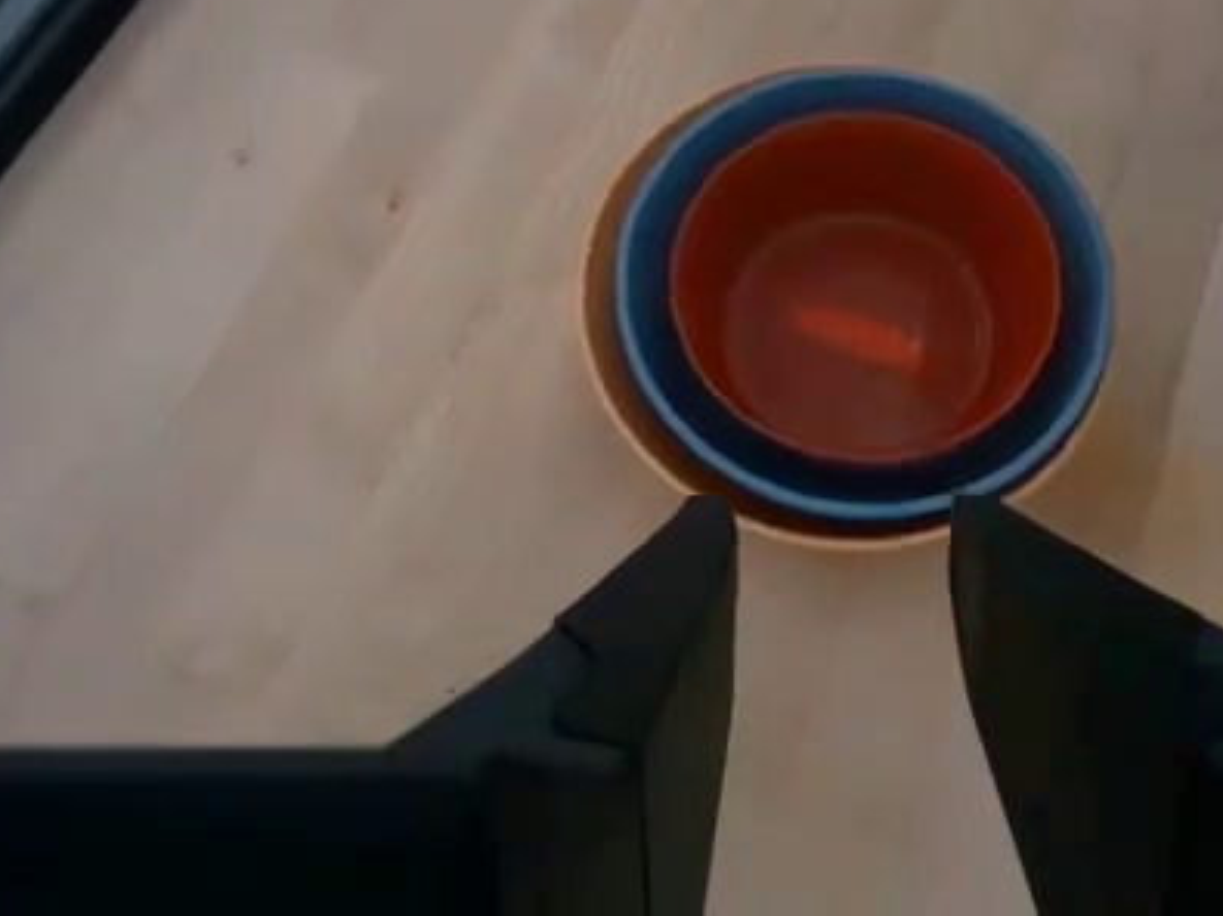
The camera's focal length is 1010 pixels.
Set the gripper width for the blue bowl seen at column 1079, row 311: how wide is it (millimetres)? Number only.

161

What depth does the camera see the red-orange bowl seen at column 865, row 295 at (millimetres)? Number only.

369

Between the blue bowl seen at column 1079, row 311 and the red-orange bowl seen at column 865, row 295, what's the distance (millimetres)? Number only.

87

